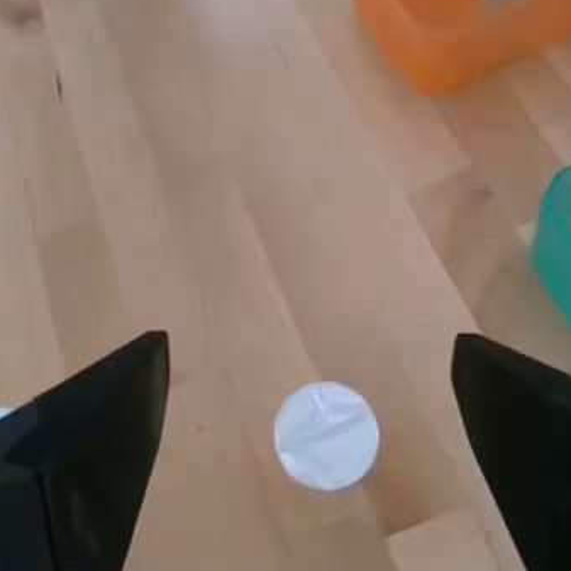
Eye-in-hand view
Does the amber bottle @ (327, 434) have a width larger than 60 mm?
nope
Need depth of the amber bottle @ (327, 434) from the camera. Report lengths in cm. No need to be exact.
Maybe 24 cm.
